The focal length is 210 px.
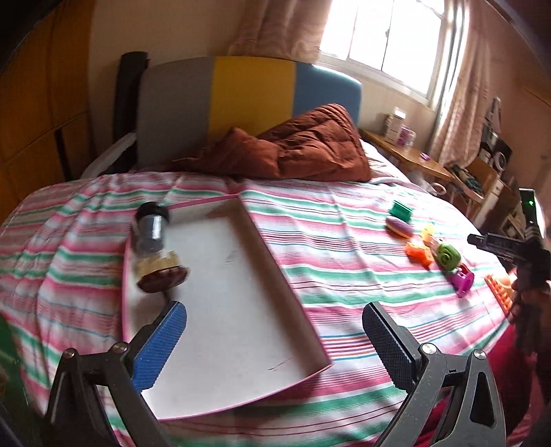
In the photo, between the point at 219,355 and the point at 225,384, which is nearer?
the point at 225,384

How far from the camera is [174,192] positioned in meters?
0.391

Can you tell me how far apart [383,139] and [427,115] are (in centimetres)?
70.5

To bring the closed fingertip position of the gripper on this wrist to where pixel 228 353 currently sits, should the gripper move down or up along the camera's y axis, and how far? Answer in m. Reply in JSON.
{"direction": "down", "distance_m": 0.085}

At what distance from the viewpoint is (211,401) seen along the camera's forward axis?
0.507 feet

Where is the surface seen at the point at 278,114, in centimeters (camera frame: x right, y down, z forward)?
(2.1, -58.7, 86.1)

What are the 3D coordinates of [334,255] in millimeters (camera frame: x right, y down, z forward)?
(98, 25, 333)

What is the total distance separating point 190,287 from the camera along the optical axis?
0.247 metres

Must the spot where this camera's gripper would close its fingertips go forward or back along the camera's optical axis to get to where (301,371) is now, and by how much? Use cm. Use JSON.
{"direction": "forward", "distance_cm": 5.8}

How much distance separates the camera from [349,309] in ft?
0.838

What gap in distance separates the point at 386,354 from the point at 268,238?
0.270 m

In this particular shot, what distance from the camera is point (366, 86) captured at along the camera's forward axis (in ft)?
3.434

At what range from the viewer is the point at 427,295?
11.53 inches

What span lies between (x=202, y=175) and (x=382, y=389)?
518 millimetres

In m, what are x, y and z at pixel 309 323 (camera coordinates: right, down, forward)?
(0.039, 0.089, 0.211)

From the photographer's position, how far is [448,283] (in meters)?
0.321

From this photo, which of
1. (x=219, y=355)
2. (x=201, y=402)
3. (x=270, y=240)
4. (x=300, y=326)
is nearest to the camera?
(x=201, y=402)

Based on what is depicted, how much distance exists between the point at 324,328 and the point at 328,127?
599mm

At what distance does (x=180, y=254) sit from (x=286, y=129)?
57.4 cm

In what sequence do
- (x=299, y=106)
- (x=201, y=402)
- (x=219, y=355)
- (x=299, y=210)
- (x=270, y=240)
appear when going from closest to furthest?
(x=201, y=402) → (x=219, y=355) → (x=270, y=240) → (x=299, y=210) → (x=299, y=106)

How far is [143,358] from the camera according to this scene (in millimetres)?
61

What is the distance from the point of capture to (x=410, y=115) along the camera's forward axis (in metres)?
1.174

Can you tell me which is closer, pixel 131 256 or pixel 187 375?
pixel 187 375

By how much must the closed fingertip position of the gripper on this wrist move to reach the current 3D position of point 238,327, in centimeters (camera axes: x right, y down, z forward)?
(-3.9, 6.3, 9.0)

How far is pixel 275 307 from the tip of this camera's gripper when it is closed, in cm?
12.2

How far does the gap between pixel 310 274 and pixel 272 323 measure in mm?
92

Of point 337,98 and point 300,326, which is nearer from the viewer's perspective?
point 300,326
